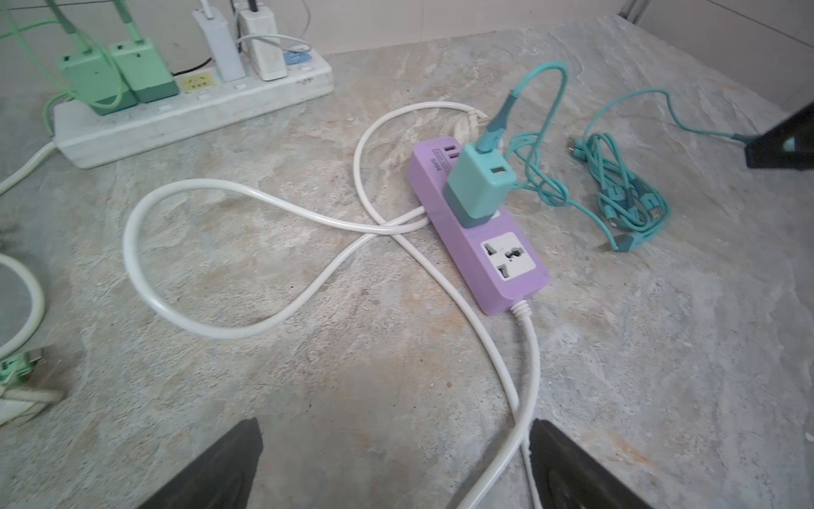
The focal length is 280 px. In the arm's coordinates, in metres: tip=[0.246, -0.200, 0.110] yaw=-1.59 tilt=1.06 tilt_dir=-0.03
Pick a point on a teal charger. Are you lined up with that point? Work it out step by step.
Teal charger: at (478, 185)
Spot straight below the gripper: (386, 456)
Offset right in the image ≈ 0.062 m
Offset up in the image ≈ 0.145 m
Image right, in the arm's axes = (cos(yaw), sin(yaw)) = (cos(-1.59), sin(-1.59)) = (-0.019, -1.000)
Image up, in the arm's axes = (-sin(yaw), cos(yaw)) = (1.000, -0.019)
Move = offset right × image right + offset up × image up = 0.062 × (-0.019, -1.000) + 0.145 × (1.000, -0.019) = (0.144, -0.065) m
New position = tip + move = (0.246, -0.200) + (0.144, -0.065) = (0.390, -0.265) m
Length of the move = √(0.144² + (-0.065)²) = 0.158 m
Lined up (within 0.02 m)? 0.158 ≥ 0.02, so no
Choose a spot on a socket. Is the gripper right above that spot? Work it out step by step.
Socket: at (507, 255)
Spot straight below the gripper: (386, 456)
Offset right in the image ≈ 0.093 m
Offset up in the image ≈ 0.122 m
Image right, in the arm's axes = (cos(yaw), sin(yaw)) = (cos(-1.59), sin(-1.59)) = (-0.019, -1.000)
Image up, in the arm's axes = (-sin(yaw), cos(yaw)) = (1.000, -0.019)
Move = offset right × image right + offset up × image up = 0.093 × (-0.019, -1.000) + 0.122 × (1.000, -0.019) = (0.120, -0.095) m
New position = tip + move = (0.246, -0.200) + (0.120, -0.095) = (0.366, -0.295) m
Length of the move = √(0.120² + (-0.095)²) = 0.153 m
Lined up (within 0.02 m)? 0.153 ≥ 0.02, so no
